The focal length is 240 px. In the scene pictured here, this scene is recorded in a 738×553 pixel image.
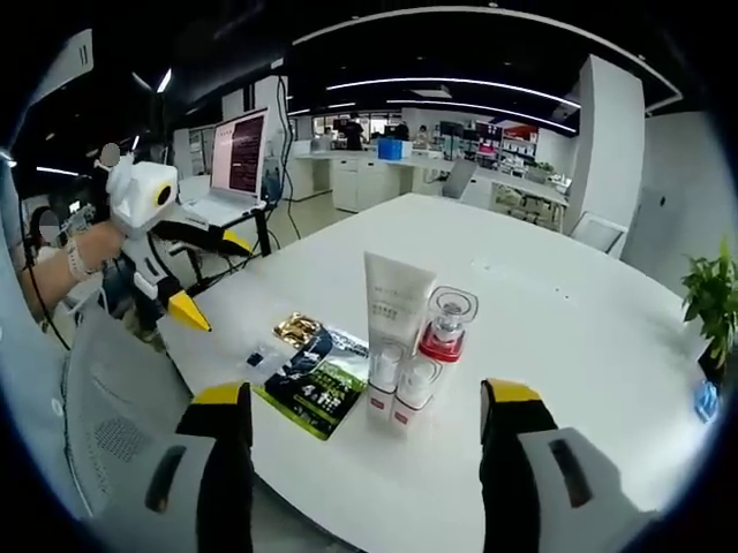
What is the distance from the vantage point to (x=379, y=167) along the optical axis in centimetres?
253.3

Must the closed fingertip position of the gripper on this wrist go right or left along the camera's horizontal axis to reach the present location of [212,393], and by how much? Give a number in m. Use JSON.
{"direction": "left", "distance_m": 0.079}

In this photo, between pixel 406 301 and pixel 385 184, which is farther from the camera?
pixel 385 184

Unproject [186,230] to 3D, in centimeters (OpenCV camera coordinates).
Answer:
(-21.2, -5.3, 22.5)

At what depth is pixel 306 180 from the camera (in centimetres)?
349.3

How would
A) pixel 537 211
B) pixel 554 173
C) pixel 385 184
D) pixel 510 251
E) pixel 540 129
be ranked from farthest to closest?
pixel 540 129 → pixel 554 173 → pixel 537 211 → pixel 385 184 → pixel 510 251

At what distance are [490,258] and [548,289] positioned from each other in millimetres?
178

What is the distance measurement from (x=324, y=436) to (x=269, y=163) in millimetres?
4174

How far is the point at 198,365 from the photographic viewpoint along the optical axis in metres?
0.287

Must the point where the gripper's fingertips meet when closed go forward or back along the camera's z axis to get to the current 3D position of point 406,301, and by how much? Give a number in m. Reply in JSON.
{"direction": "forward", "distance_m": 0.060}

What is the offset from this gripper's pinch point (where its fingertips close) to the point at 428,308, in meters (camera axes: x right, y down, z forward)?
(0.037, -0.030, 0.057)

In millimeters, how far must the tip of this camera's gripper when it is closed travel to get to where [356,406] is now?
167

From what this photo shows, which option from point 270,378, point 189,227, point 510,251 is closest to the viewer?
point 189,227

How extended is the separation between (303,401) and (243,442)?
0.218 metres

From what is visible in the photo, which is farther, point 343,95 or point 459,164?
point 343,95

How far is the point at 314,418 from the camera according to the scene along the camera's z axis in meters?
0.241

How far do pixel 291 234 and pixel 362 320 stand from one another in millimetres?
2339

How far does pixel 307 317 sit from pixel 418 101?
6.271 metres

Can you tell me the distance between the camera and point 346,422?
0.792 ft

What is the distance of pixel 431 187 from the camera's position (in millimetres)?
3137

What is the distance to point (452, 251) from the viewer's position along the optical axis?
60.5 cm

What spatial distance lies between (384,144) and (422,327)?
9.167 feet

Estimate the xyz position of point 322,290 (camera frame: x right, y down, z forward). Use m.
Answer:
(-0.084, 0.028, 0.458)

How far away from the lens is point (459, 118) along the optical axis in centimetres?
457.3

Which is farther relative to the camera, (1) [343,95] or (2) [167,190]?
(1) [343,95]

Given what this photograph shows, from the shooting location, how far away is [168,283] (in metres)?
0.177

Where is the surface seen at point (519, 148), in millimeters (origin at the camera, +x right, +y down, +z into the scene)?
(3515, -2953, 4201)
